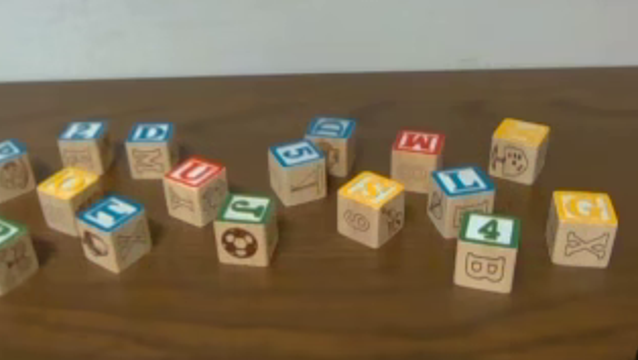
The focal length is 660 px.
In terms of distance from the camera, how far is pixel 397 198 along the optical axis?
392 mm

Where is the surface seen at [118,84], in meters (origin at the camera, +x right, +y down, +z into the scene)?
(-0.191, -0.091, 0.616)

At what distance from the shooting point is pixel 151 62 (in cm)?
62.0

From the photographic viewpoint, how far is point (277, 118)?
1.778ft

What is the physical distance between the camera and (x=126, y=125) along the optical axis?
21.38 inches

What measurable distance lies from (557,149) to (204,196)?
25.8 cm

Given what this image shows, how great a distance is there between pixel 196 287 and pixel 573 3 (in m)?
0.417

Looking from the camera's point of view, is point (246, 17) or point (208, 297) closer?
point (208, 297)

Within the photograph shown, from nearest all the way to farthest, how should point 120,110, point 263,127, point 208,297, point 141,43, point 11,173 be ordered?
point 208,297 → point 11,173 → point 263,127 → point 120,110 → point 141,43

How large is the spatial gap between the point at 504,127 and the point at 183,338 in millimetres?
256

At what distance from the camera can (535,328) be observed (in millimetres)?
337

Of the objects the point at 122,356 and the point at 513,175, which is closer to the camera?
the point at 122,356

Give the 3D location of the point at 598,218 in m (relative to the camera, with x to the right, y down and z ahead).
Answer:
(0.149, 0.021, 0.363)

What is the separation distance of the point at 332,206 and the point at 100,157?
0.172 meters

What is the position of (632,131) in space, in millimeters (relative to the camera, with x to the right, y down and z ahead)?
(233, -36, 507)

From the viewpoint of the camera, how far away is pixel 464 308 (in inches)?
13.79

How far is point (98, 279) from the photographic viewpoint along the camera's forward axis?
37.5 centimetres

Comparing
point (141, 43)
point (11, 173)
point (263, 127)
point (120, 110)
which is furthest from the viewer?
point (141, 43)

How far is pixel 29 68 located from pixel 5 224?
30.4cm

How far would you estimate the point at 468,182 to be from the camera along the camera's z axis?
1.305ft

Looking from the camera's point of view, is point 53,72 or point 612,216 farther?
point 53,72

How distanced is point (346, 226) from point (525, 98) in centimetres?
24.3

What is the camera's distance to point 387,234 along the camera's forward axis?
39.8 centimetres
